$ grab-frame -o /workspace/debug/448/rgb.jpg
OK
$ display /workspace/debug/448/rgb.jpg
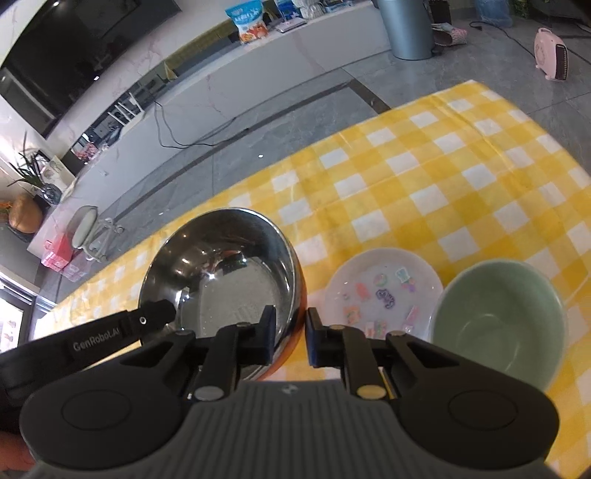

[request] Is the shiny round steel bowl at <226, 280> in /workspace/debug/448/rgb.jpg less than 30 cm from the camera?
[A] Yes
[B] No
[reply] A
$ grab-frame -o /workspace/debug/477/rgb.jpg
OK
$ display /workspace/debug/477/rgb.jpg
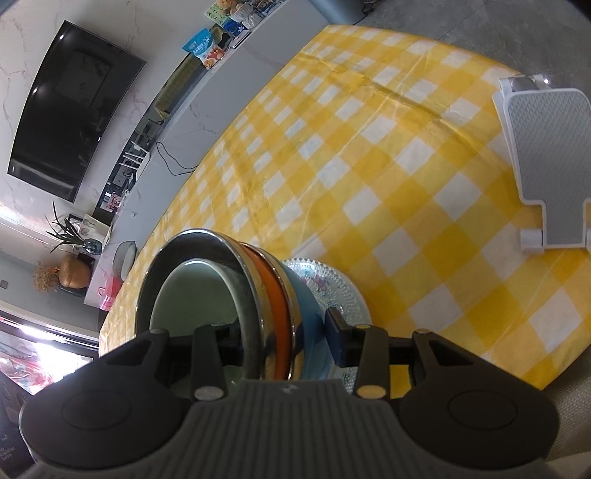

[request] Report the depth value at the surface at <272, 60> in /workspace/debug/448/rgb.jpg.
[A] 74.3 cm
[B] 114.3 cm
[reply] B
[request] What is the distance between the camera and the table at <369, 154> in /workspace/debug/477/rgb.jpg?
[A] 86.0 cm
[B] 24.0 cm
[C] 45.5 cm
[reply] B
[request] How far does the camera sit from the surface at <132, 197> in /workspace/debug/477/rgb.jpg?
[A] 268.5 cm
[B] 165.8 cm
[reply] B
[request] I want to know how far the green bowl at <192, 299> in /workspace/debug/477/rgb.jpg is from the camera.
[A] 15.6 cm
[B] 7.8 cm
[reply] A
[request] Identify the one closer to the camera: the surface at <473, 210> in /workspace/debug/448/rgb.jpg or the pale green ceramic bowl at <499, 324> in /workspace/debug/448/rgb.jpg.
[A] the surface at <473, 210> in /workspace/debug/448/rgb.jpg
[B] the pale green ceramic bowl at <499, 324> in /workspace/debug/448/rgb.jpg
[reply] B
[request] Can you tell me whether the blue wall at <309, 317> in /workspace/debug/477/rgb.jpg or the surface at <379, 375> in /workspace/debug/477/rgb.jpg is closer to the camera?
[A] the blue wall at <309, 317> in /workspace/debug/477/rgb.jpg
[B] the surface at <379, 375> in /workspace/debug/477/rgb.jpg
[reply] B
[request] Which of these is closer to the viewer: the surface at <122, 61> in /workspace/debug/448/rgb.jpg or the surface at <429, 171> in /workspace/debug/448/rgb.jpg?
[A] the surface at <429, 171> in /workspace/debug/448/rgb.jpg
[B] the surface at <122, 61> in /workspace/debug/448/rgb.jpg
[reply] A
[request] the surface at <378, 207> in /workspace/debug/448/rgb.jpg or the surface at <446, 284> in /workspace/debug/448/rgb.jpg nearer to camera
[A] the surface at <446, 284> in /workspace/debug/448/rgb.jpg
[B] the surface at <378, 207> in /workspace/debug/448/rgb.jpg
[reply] A
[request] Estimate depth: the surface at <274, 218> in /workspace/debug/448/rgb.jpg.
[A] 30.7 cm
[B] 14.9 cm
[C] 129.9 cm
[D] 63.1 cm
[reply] A
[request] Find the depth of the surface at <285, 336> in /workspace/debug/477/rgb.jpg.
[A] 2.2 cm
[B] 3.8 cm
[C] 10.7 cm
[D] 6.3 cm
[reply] C
